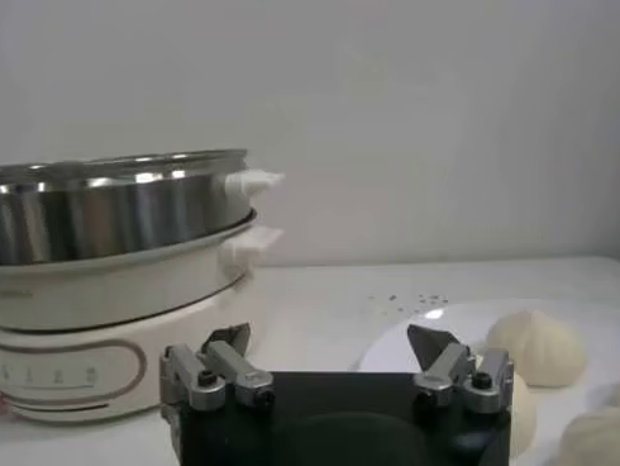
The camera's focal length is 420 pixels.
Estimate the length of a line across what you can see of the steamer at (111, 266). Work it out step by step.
True size ≈ 21.7 cm
Edges: (104, 159), (123, 416)
Size in pixels = √((123 − 104)² + (416 − 159)²) = 258 px
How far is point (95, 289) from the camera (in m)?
0.320
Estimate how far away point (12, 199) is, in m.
0.290
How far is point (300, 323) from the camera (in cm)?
55.5
